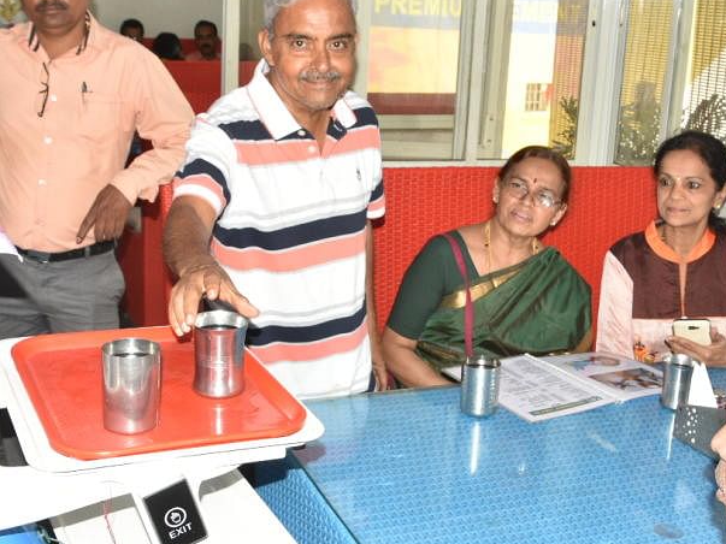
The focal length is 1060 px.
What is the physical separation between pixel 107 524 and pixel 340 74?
0.98 metres

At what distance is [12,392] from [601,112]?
3.39m

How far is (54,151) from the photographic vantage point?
9.74 ft

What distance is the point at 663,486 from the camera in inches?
71.6

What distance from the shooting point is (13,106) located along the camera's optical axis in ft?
9.75

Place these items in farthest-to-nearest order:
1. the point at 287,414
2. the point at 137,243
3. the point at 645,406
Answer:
the point at 137,243
the point at 645,406
the point at 287,414

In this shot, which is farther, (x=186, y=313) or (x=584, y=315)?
(x=584, y=315)

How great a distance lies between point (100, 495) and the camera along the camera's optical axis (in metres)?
1.33

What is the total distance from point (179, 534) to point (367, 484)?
0.38 m

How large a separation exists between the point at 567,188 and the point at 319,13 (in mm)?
838

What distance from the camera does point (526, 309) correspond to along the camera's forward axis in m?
2.59

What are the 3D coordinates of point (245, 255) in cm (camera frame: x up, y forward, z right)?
(3, 211, -23)

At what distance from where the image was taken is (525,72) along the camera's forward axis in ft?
15.3

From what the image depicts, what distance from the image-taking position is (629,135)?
435 cm

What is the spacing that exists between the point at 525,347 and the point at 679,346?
1.25ft

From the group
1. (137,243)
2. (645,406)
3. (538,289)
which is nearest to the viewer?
(645,406)

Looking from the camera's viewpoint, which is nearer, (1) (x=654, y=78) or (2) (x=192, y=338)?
(2) (x=192, y=338)

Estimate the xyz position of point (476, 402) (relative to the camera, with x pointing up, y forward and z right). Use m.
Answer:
(-0.26, 2.07, 0.22)

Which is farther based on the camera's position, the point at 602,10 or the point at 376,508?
the point at 602,10

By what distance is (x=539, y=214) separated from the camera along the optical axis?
254 cm

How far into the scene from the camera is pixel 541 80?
4630mm

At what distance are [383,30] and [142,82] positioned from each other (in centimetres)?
163

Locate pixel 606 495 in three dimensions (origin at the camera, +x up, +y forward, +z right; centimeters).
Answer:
(-38, 177, 41)
